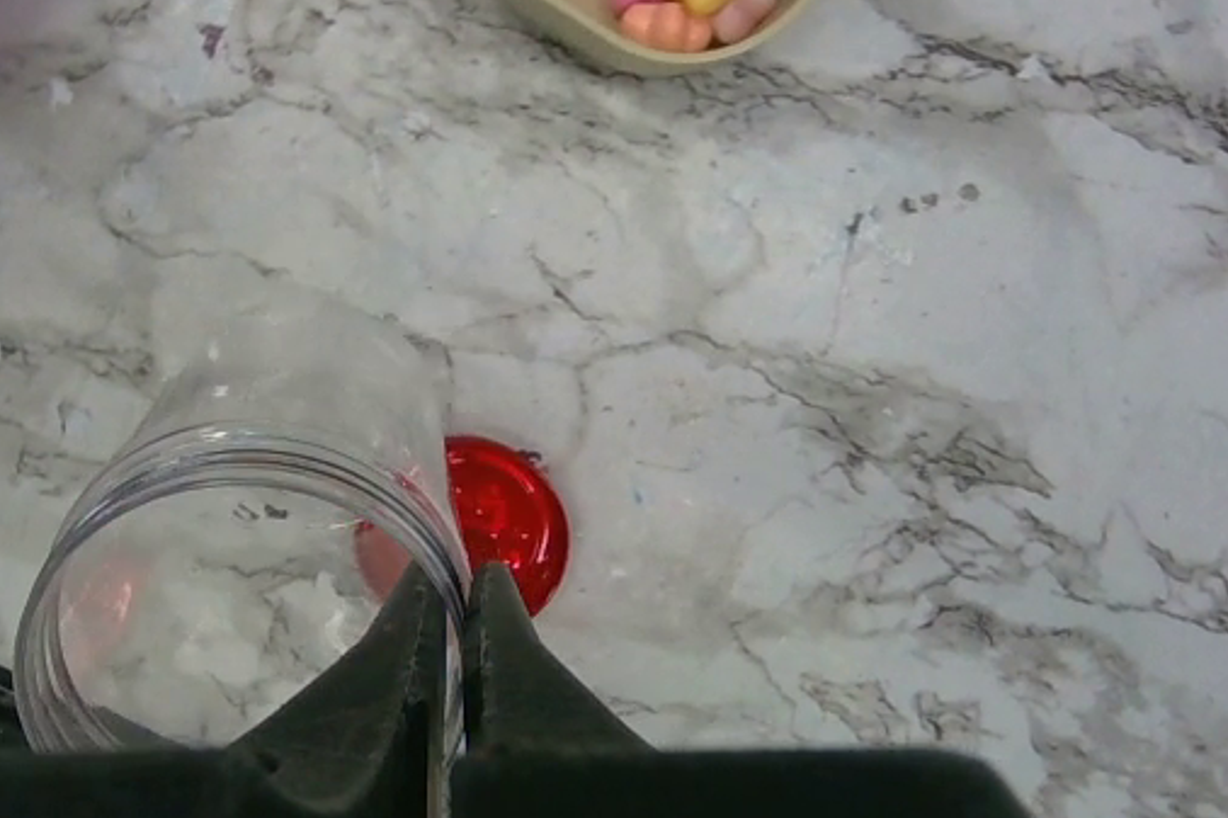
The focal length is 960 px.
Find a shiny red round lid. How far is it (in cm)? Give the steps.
Pixel: (513, 523)
Endpoints: (487, 439), (540, 611)
Size in the image = sqrt((540 - 487)^2 + (611 - 439)^2) = 180 px
Real size ≈ 5.7 cm
Depth = focal length * real size / size in the image = 960 * 5.7 / 180 = 30.4 cm
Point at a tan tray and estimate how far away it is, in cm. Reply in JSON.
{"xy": [566, 8], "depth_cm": 22.6}
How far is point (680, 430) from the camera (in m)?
0.298
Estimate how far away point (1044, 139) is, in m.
0.279
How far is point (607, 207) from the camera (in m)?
0.281
